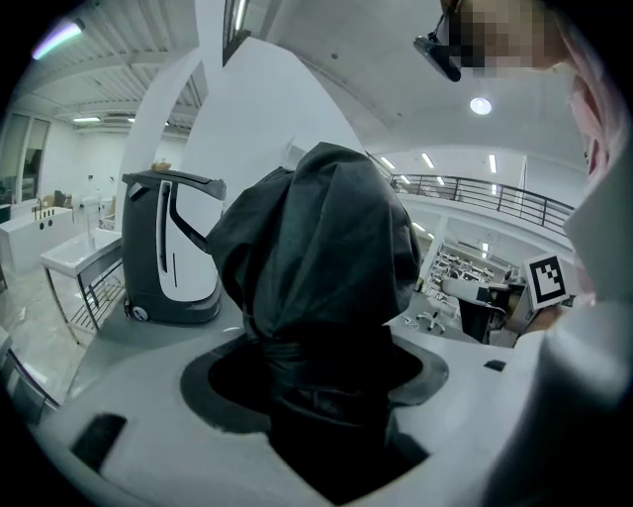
(1) How far back from the lens is pixel (x=316, y=129)?
1. 0.92 m
2. 2.01 m
Solution: 2. 2.01 m
(2) How far back from the lens is pixel (x=432, y=139)?
1. 3.95 m
2. 2.12 m
Solution: 1. 3.95 m
(3) Can you tell me which is farther away, pixel (x=359, y=119) or pixel (x=262, y=147)?
1. pixel (x=262, y=147)
2. pixel (x=359, y=119)
Solution: 2. pixel (x=359, y=119)
(4) Would pixel (x=432, y=170) be more than 3 m from the camera in this shot?
1. No
2. Yes
Solution: 2. Yes
(5) between pixel (x=320, y=135) and pixel (x=208, y=166) which is further from camera
1. pixel (x=320, y=135)
2. pixel (x=208, y=166)
Solution: 1. pixel (x=320, y=135)
(6) What's the spatial distance between pixel (x=316, y=129) and pixel (x=432, y=139)?
1. 2.21 m
2. 5.34 m
3. 8.29 m
4. 3.43 m
Solution: 2. 5.34 m
